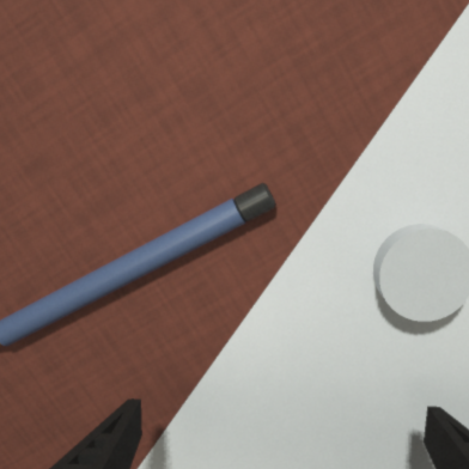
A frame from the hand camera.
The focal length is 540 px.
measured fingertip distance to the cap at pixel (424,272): 71 millimeters
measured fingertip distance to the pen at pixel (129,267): 77 millimeters
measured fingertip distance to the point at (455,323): 79 millimeters
